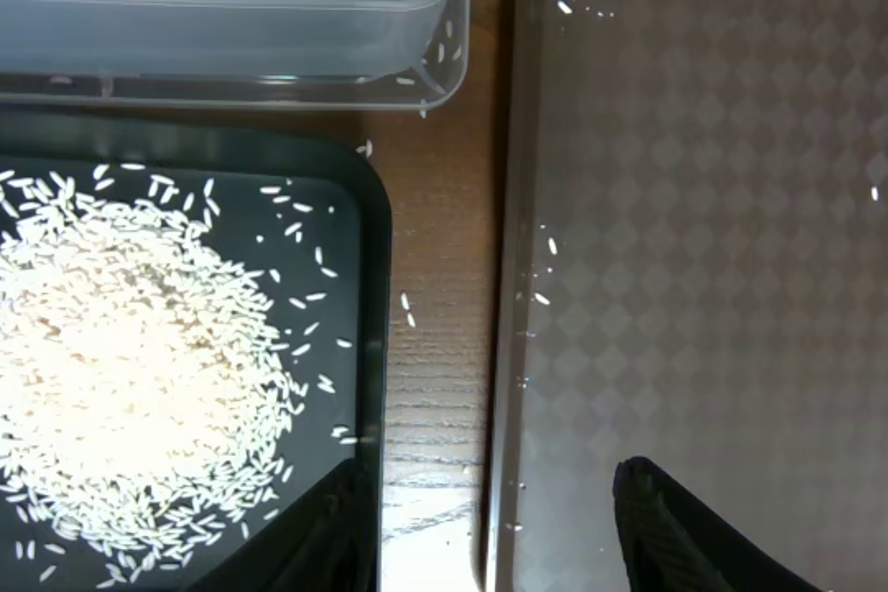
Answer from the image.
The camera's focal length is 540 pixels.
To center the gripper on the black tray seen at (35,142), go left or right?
left
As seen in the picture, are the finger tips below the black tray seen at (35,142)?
yes
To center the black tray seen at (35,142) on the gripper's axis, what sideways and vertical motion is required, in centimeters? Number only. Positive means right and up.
[-14.8, 4.2]
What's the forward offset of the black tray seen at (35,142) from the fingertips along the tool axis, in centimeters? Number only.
10.6
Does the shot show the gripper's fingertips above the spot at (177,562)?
yes
